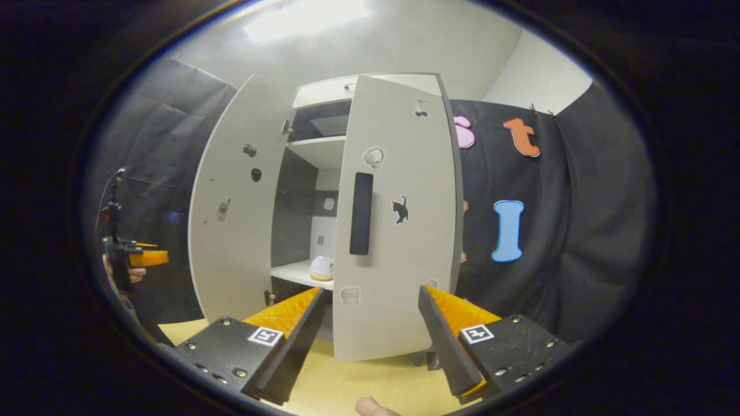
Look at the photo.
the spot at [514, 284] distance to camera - 635 mm
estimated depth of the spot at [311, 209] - 750 mm
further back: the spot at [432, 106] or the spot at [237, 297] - the spot at [432, 106]
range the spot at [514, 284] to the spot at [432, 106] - 930 mm
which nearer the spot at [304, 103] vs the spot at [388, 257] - the spot at [388, 257]
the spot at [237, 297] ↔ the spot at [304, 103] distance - 715 mm
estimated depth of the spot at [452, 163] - 386 mm
